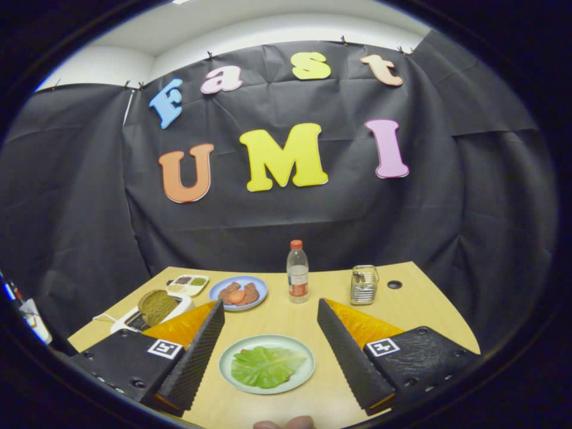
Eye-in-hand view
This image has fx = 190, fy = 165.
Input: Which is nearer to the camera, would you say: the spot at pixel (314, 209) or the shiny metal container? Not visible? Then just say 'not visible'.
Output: the shiny metal container
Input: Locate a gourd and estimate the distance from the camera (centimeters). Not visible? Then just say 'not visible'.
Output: not visible
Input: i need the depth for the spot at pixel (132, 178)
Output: 80.7 centimeters
